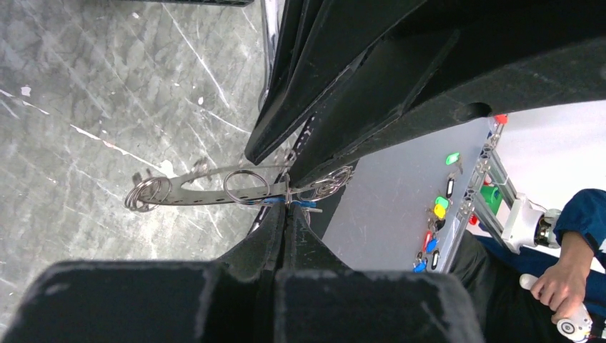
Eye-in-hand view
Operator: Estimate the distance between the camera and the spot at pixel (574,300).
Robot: 695 mm
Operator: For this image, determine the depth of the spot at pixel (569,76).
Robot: 68 mm
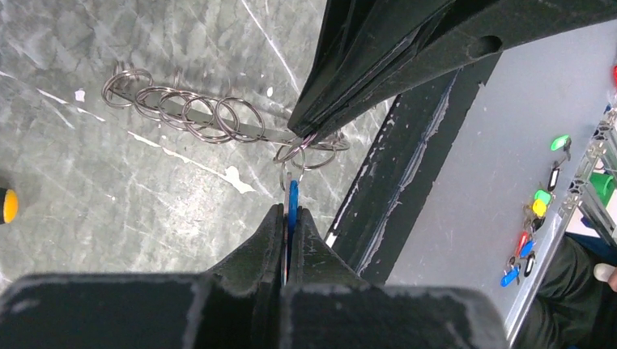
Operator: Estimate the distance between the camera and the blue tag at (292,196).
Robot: 131 mm
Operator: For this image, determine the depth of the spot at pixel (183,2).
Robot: 255 mm
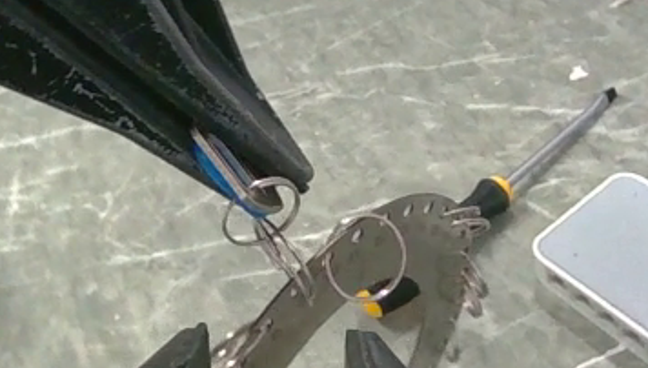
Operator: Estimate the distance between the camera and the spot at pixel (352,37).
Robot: 587 mm
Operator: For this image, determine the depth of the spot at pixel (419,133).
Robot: 498 mm
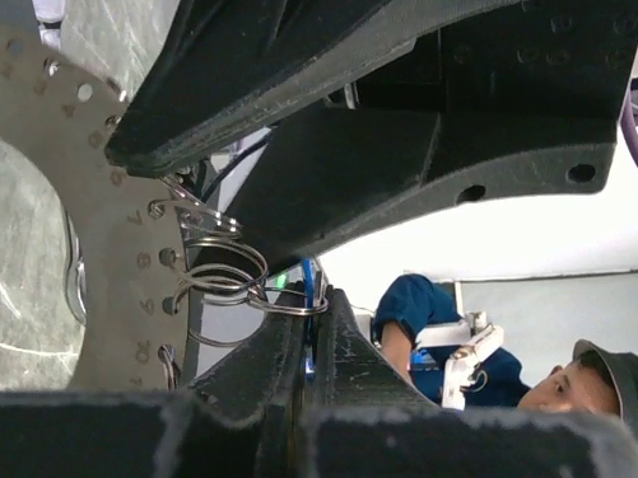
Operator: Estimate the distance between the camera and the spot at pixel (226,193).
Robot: 607 mm
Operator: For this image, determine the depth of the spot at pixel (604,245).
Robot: 2336 mm
